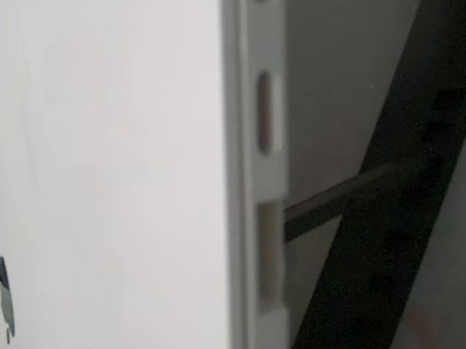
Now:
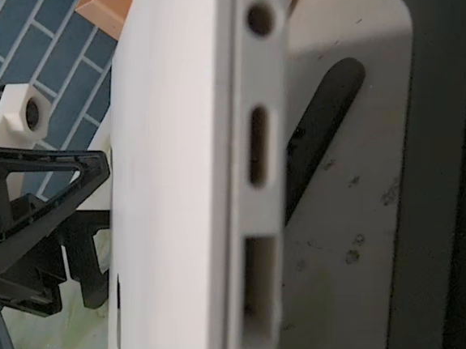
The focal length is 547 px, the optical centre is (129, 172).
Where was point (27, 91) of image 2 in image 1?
out of view
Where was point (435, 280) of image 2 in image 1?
moved
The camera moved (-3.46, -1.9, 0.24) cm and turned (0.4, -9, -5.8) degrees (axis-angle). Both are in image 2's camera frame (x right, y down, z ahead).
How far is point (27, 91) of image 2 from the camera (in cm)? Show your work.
Match in image 1: out of view, so can't triangulate
Depth by eye ≈ 30.5 cm
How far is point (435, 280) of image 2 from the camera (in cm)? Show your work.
Match in image 1: it moved, so can't triangulate
Depth by eye ≈ 12.6 cm
